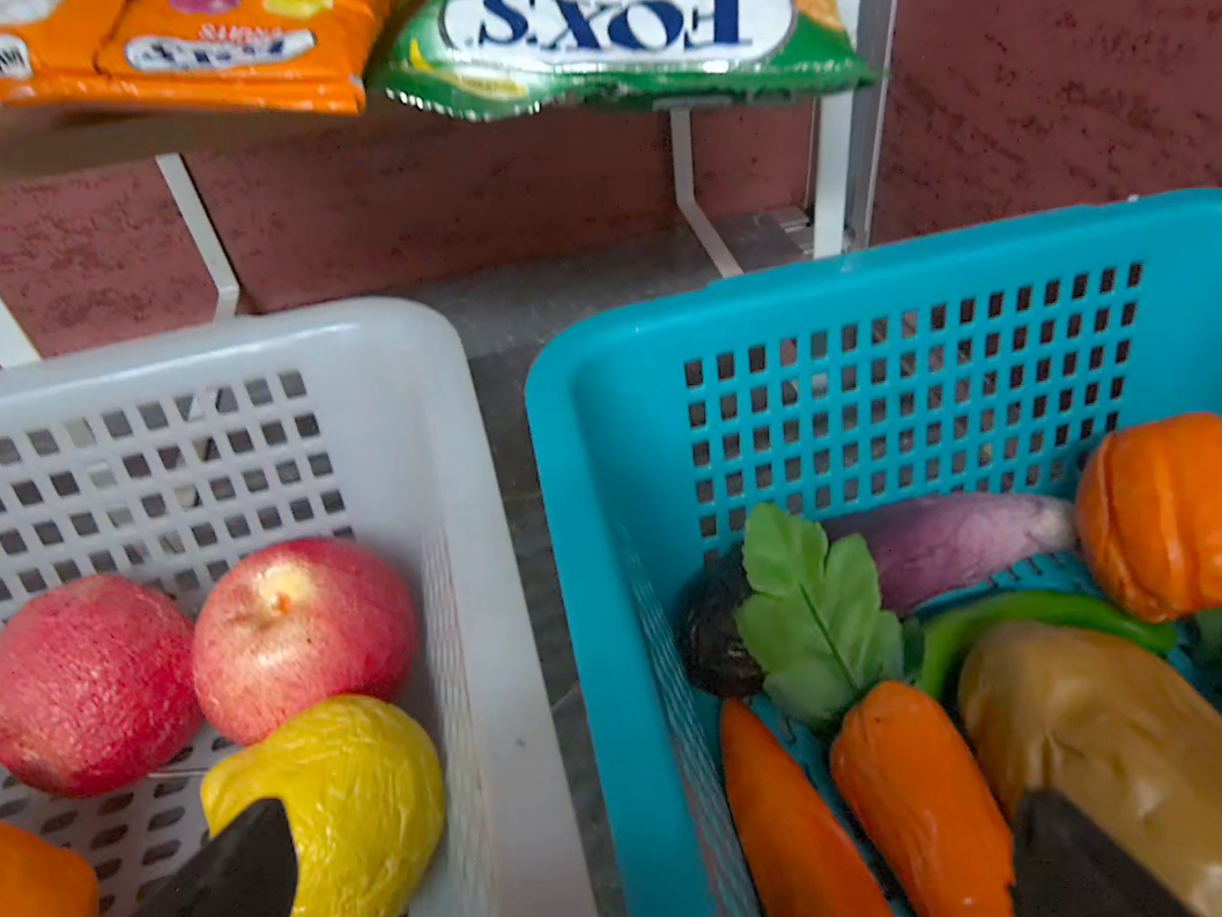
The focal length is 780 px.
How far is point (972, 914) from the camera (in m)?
0.175
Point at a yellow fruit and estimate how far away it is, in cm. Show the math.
Pixel: (350, 760)
Opposite edges: (282, 726), (401, 912)
Size in the image = √((401 - 282)² + (912 - 726)²) = 221 px
Real size ≈ 5.1 cm
Distance from the camera = focal length · real size / size in the image = 780 · 5.1 / 221 = 18.0 cm
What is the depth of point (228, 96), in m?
0.176
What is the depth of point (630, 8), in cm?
21.5
